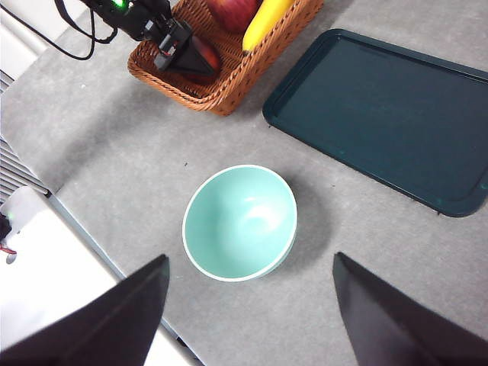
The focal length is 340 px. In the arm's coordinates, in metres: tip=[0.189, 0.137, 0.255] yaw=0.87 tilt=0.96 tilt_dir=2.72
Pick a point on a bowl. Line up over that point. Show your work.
Bowl: at (240, 223)
Where the gripper would land: (341, 339)
Gap right in the image ≈ -0.094 m
Gap up in the image ≈ 0.121 m
Image right, in the arm's axes = (cos(yaw), sin(yaw)) = (cos(0.87), sin(0.87)) = (0.645, 0.764)
Image up, in the arm's axes = (-sin(yaw), cos(yaw)) = (-0.764, 0.645)
Move = gap right × image right + gap up × image up = -0.094 × (0.645, 0.764) + 0.121 × (-0.764, 0.645) = (-0.153, 0.006) m
Goal = tip + move = (0.189, 0.137) + (-0.153, 0.006) = (0.036, 0.143) m
Distance to move = √((-0.153)² + 0.006²) = 0.153 m
Lined up before moving (within 0.02 m)? 0.153 ≥ 0.02, so no
